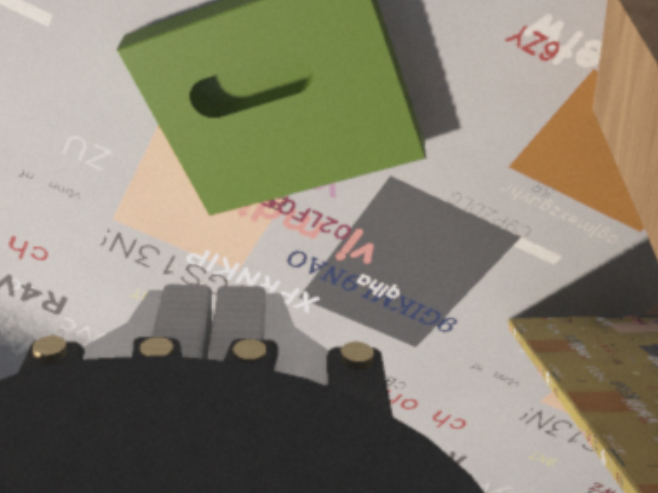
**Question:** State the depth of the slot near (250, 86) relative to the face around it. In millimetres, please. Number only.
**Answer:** 7

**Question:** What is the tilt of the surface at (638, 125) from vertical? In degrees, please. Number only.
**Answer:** 0

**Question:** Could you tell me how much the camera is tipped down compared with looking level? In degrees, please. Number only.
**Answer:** 49

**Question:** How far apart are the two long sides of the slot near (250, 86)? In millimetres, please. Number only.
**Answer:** 14

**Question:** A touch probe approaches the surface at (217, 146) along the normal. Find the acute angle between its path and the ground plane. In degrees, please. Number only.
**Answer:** 90

